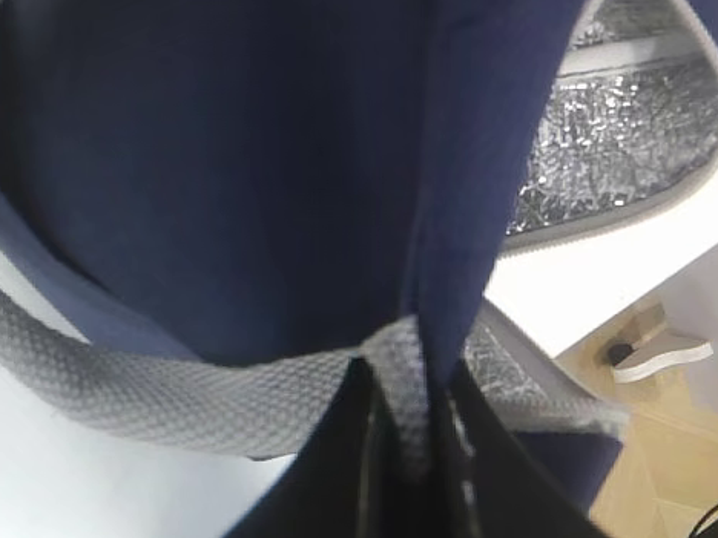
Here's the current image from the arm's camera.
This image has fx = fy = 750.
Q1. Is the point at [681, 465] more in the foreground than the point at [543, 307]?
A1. No.

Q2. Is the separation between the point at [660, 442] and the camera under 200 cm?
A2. Yes.

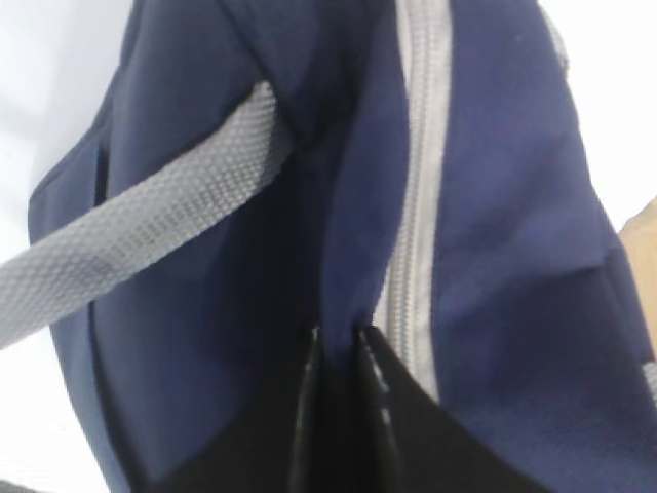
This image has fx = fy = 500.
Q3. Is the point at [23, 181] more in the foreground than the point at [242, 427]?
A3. No.

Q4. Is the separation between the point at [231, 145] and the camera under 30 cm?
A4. Yes.

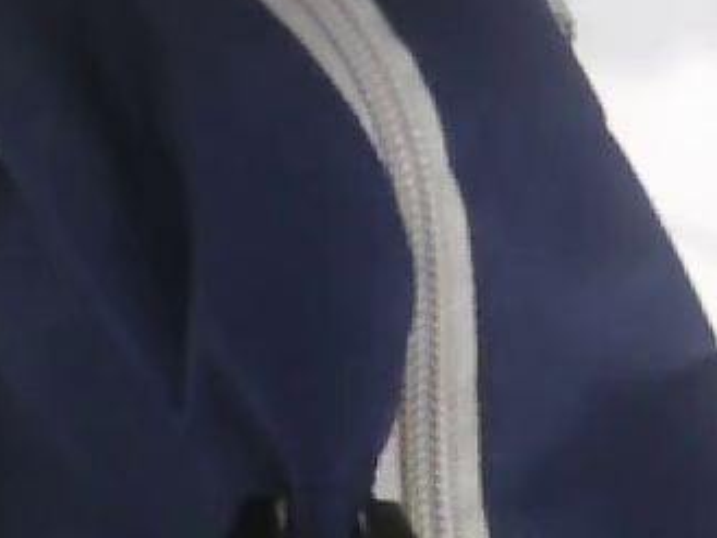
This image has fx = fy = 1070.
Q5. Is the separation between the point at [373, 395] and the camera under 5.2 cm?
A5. No.

